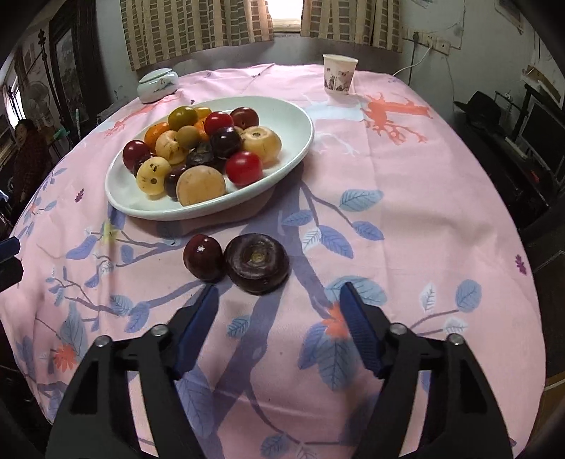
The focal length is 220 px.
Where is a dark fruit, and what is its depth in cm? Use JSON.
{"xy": [257, 265], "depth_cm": 13.7}
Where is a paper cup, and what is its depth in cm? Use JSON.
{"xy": [338, 67], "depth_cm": 32.5}
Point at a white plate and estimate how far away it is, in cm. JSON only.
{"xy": [279, 115], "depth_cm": 26.6}
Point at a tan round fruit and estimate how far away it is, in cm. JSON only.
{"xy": [201, 184], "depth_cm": 15.8}
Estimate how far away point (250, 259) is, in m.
0.14
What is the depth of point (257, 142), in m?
0.20
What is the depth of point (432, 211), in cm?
16.6
